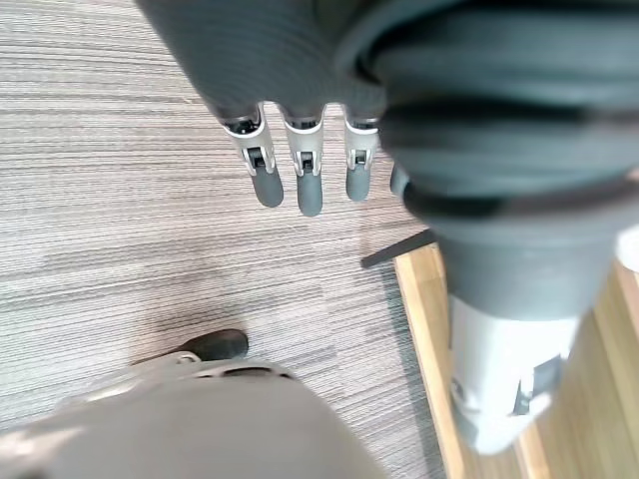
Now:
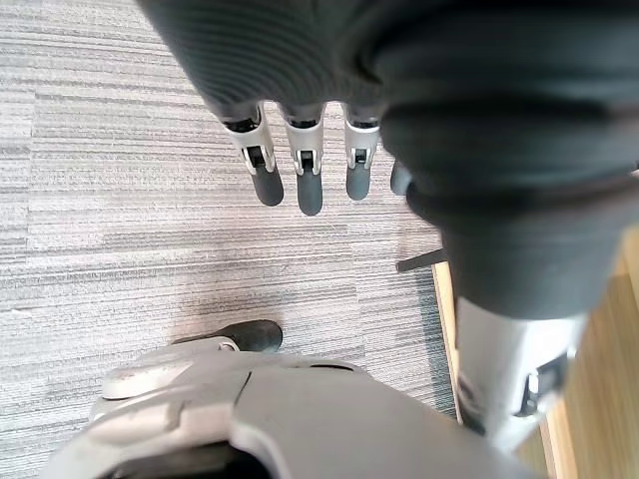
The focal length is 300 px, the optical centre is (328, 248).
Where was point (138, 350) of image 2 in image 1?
[91, 376]
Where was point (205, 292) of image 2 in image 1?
[161, 308]
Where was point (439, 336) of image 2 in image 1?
[407, 328]
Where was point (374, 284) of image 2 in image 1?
[340, 283]
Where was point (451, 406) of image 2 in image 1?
[424, 395]
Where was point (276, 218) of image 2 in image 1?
[232, 223]
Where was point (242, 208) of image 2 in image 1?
[194, 216]
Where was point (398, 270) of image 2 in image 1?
[363, 267]
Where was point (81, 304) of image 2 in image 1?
[23, 333]
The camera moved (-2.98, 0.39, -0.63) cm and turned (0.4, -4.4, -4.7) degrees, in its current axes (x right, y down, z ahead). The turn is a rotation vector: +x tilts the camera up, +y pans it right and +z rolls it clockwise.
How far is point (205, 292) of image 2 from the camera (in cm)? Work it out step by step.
Match in image 1: (161, 308)
Lens distortion: small
With the camera's turn undone = (161, 308) rotated by (-0.4, 4.4, 4.7) degrees = (186, 295)
Shift in x = 186 - 205 = -19 px
Pixels from centre = 186 - 328 = -142 px
Depth = (focal length × move right - pixels from centre × move ahead) / shift = (300 × (-2.98) - (-142) × (-0.63)) / (-19) = (-894 - 89.46) / (-19) = -983.46 / (-19) = 51.8 cm
